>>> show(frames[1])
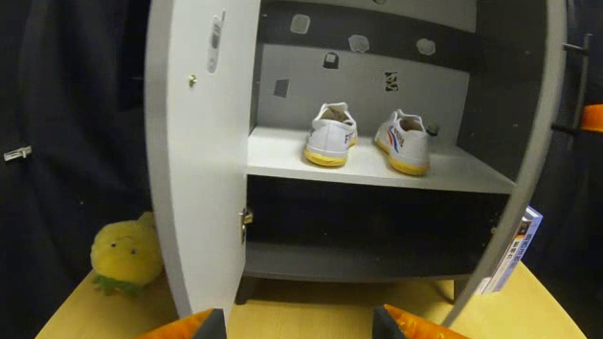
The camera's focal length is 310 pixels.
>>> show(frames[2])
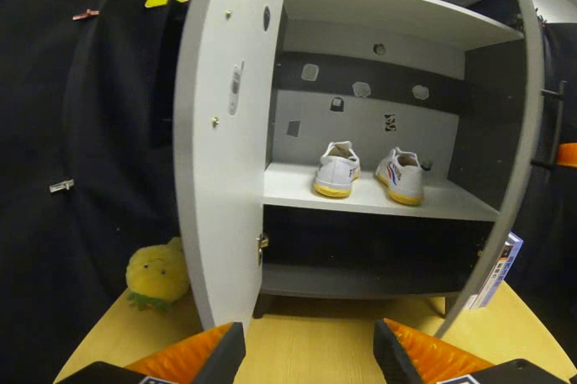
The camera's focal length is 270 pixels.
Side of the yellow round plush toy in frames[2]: left.
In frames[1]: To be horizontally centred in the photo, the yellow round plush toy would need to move right.
